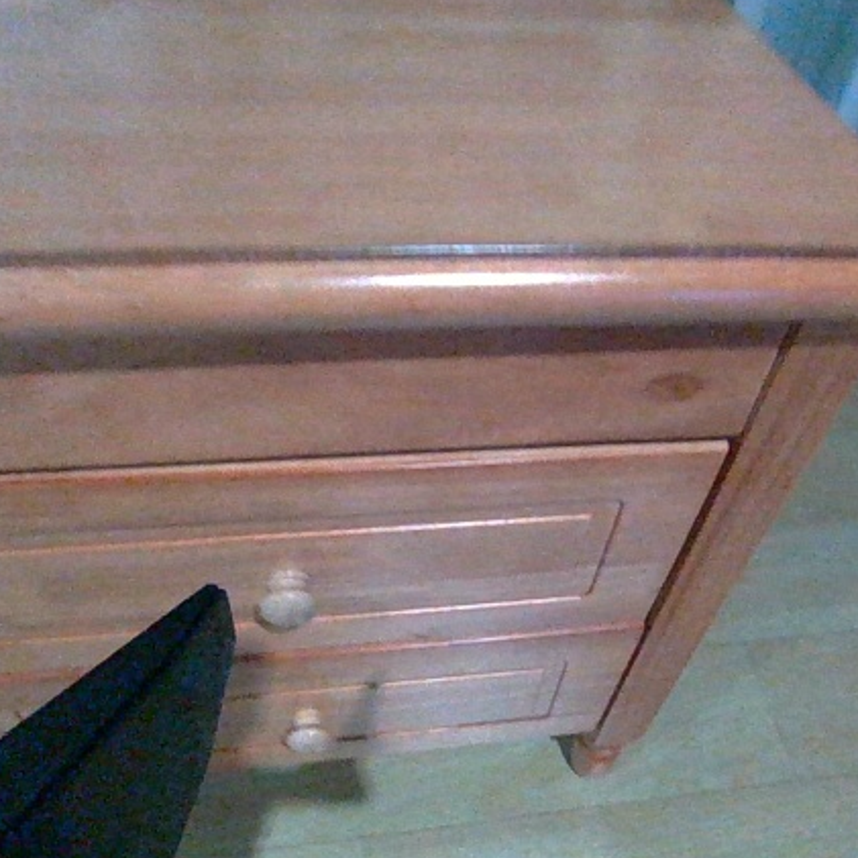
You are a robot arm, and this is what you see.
Q1. How far is the round knob at pixel column 286, row 608 beyond where the jaws currently end, along the gripper axis?
A) 19.5 cm
B) 2.0 cm
C) 4.2 cm
D) 9.1 cm
A1. A

Q2. which way to nudge the arm for the round knob at pixel column 286, row 608, left or right
A) right
B) left
A2. B

